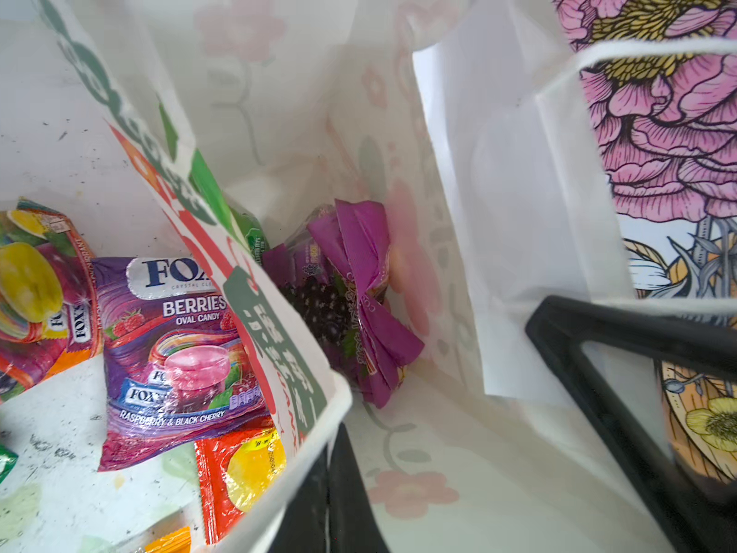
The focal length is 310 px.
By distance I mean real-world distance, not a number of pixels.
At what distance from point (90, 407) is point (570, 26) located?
56.4cm

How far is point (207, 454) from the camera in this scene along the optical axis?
0.826 ft

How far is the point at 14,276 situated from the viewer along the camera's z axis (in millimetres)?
175

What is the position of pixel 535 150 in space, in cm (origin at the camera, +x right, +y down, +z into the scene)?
(5.1, -3.7, 10.3)

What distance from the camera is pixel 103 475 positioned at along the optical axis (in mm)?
217

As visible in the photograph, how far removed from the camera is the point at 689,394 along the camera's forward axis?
385 mm

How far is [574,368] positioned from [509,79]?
0.286 feet

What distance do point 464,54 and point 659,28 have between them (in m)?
0.337

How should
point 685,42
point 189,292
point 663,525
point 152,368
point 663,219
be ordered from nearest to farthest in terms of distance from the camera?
point 663,525
point 152,368
point 189,292
point 685,42
point 663,219

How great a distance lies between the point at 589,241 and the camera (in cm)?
10.4

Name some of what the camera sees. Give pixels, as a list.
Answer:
- purple packet [342, 307]

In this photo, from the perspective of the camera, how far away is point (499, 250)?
119mm

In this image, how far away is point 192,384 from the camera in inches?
8.90

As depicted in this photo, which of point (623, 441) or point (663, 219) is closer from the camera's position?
point (623, 441)

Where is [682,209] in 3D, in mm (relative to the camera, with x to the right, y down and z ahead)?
(300, -61, 341)

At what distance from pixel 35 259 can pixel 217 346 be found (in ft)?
0.445

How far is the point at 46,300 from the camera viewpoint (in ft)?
0.611

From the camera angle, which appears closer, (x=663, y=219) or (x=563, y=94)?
(x=563, y=94)
